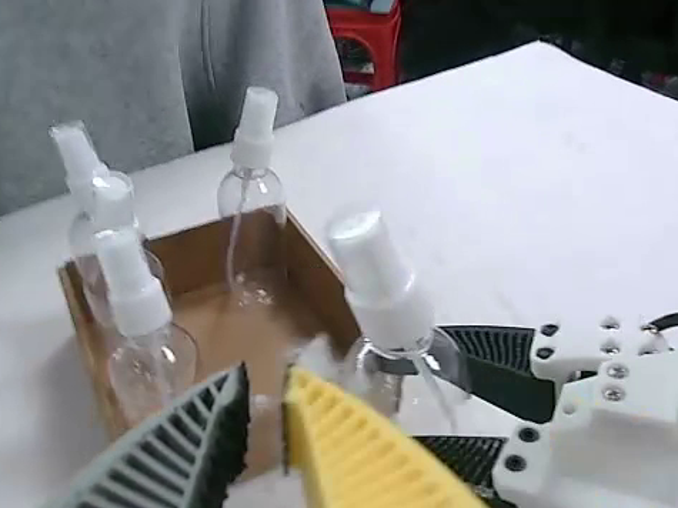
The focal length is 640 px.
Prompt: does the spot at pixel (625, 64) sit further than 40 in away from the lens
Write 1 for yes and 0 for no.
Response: 1

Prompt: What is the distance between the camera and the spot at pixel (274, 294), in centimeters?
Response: 43.5 cm

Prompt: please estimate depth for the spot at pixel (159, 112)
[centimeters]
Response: 51.5 cm

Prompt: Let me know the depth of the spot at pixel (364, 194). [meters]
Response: 0.528 m

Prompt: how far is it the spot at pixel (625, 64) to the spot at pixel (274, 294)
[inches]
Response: 61.4 in

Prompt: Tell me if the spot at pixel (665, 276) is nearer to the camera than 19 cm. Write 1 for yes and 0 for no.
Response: 0

